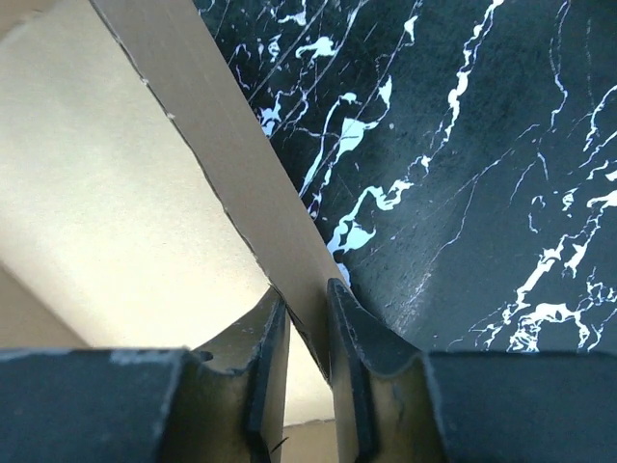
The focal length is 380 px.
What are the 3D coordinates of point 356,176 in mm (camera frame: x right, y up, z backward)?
(26, 35, -222)

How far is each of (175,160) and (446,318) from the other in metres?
0.191

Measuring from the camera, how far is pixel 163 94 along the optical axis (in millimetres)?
96

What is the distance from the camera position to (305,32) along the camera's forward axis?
200 mm

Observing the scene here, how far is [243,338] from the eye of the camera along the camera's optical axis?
0.281 ft

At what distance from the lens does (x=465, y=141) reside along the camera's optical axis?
213 millimetres

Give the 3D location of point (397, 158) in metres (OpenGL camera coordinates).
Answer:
(0.049, 0.044, -0.218)

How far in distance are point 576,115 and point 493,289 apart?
111mm

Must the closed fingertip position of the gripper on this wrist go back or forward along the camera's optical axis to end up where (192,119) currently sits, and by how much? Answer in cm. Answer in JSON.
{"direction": "back", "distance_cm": 4.6}

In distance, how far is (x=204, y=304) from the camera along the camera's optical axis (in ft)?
0.678

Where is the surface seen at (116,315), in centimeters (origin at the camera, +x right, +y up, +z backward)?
(-11.3, -4.6, -21.7)

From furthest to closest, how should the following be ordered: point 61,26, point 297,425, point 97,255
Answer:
point 297,425
point 97,255
point 61,26

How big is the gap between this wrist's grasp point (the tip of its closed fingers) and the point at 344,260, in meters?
0.092

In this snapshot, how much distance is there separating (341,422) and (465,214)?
167 millimetres

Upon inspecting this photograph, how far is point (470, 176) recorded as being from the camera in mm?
219

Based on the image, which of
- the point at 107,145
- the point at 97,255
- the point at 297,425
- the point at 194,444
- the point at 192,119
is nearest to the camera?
the point at 194,444

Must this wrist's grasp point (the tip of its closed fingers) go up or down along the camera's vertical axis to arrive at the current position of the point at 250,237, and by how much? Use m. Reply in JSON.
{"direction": "up", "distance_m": 0.019}

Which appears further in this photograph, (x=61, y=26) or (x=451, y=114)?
(x=451, y=114)

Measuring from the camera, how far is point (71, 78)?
148 mm

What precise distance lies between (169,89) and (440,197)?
0.170 metres

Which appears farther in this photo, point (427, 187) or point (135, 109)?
point (427, 187)

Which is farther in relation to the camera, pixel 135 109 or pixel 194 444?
pixel 135 109

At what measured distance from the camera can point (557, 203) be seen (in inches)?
8.72

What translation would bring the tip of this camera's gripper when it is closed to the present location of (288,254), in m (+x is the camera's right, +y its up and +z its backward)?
(-0.006, 0.013, 0.019)

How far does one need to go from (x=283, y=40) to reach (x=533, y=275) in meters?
0.205

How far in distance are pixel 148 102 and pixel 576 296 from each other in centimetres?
26.7

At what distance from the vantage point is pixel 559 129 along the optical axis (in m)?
0.209
